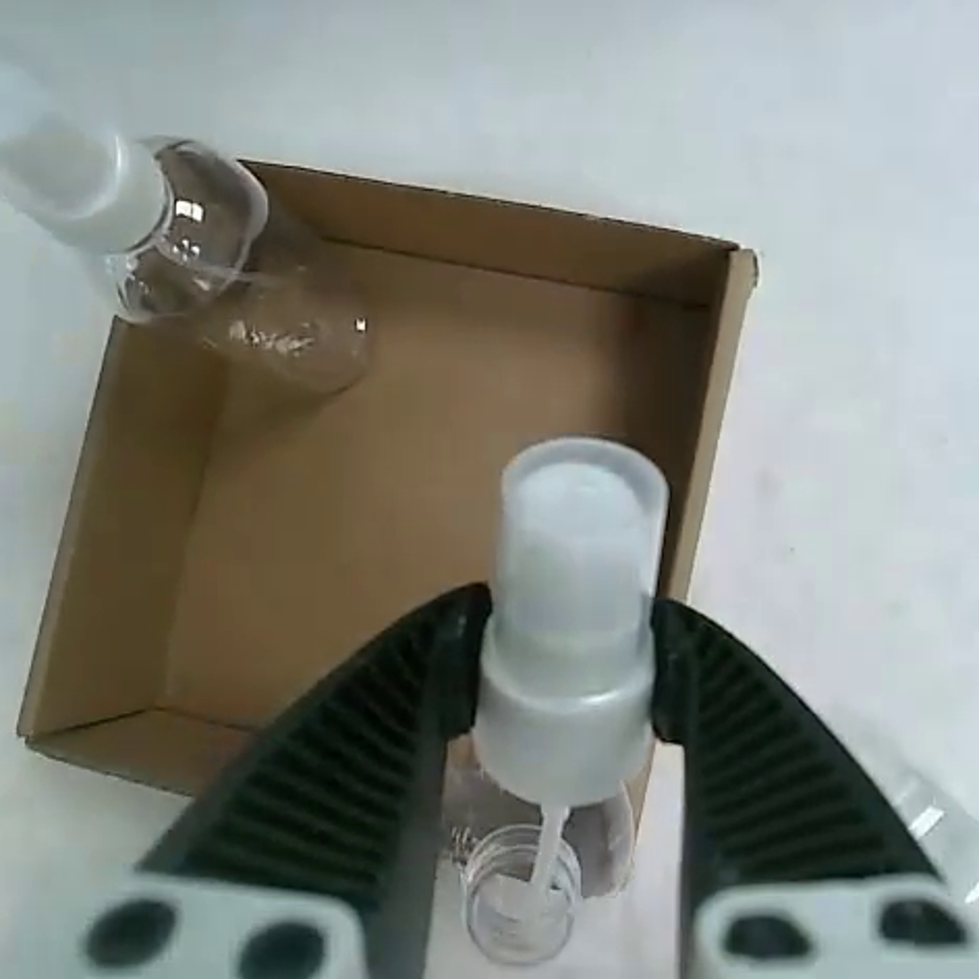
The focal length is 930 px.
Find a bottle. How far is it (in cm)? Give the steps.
Pixel: (183, 237)
Edges: (111, 295), (181, 139)
Size in pixels = √((181 - 111)² + (295 - 139)²) = 171 px
True size ≈ 3.7 cm
Distance from the camera = focal length · true size / size in pixels = 930 · 3.7 / 171 = 20.1 cm
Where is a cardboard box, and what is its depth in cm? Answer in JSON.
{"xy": [254, 529], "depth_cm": 27.7}
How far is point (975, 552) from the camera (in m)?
0.26
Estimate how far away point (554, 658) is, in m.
0.12
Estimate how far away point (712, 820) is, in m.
0.09
